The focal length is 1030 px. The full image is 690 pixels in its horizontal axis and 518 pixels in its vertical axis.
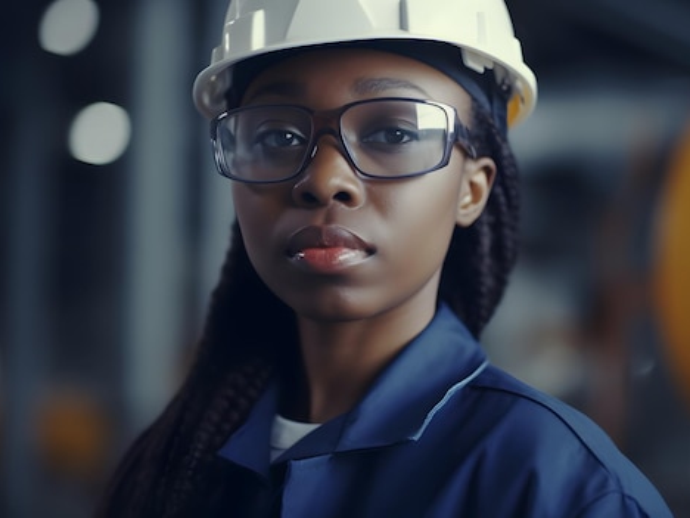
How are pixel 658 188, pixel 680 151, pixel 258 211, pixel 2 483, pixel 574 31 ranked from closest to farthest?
pixel 258 211, pixel 680 151, pixel 658 188, pixel 2 483, pixel 574 31

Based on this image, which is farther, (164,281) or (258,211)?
(164,281)

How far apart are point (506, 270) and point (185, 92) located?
3.28 meters

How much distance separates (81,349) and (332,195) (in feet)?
34.9

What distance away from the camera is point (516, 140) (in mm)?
4432

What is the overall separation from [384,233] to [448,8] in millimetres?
223

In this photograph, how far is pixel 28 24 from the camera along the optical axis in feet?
17.7

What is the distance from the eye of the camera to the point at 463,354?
104 centimetres

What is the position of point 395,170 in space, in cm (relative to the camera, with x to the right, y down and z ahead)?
(5, -8, 93)

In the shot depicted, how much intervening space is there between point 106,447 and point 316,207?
405 centimetres

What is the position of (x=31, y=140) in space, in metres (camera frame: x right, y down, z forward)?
(-1.68, -0.63, 5.54)

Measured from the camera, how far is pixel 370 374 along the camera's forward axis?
106cm

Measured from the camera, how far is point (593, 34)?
5869 mm

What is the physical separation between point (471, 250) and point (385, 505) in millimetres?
355

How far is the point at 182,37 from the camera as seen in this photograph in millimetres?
4161

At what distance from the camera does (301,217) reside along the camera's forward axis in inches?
37.5

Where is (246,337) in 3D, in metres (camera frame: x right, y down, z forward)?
(-0.11, 0.09, 1.18)

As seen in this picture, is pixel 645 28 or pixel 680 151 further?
pixel 645 28

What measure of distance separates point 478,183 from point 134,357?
3106 millimetres

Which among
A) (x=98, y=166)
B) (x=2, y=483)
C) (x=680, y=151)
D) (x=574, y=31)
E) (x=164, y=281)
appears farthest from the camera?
(x=98, y=166)

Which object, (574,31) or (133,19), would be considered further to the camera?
(574,31)

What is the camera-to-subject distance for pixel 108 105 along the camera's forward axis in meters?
7.09

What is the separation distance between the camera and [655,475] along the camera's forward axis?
2.53 metres
